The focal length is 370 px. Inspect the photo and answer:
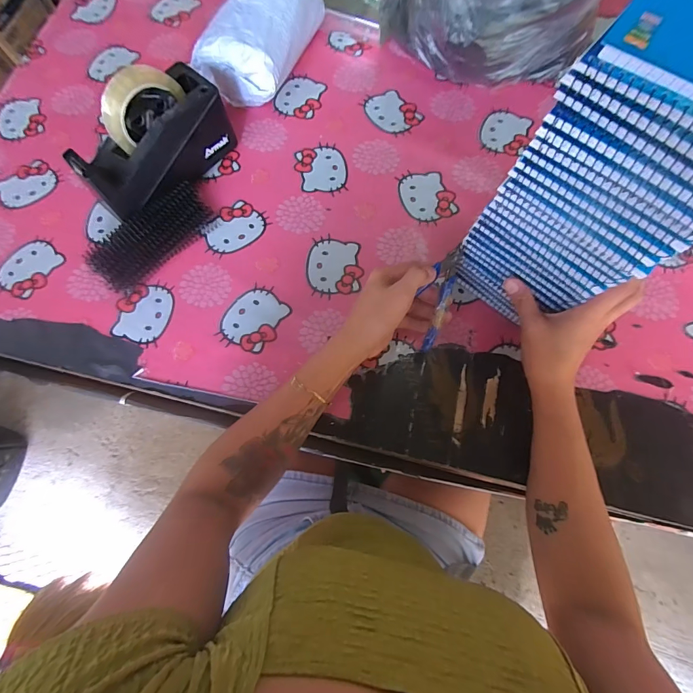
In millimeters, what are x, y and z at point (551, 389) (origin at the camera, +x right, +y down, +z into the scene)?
(204, 43, 365)

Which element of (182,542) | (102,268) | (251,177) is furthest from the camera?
(251,177)

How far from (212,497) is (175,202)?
1.251ft

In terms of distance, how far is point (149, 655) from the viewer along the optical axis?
181mm

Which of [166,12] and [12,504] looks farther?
[12,504]

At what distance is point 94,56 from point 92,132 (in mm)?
166

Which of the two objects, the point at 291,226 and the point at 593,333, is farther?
the point at 291,226

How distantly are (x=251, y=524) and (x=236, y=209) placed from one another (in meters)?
0.459

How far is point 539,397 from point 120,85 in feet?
1.904

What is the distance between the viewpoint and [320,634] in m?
0.202

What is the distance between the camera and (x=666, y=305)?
1.506 ft

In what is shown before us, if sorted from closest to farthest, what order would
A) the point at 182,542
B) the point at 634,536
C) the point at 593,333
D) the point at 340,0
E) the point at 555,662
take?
1. the point at 555,662
2. the point at 182,542
3. the point at 593,333
4. the point at 340,0
5. the point at 634,536

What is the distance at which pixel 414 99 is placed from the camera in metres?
0.569

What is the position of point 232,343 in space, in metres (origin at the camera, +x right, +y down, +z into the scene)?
(-0.143, -0.004, 0.460)

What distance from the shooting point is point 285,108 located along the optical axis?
1.875ft

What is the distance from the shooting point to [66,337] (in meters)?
0.468

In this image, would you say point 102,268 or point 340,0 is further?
point 340,0

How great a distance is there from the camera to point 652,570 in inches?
45.80

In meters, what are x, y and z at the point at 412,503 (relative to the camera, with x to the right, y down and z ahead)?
(0.100, 0.238, 0.556)

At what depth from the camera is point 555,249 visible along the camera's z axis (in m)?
0.331

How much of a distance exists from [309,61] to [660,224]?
0.587 metres

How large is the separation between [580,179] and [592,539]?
31.4 cm

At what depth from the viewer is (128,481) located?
1299 millimetres
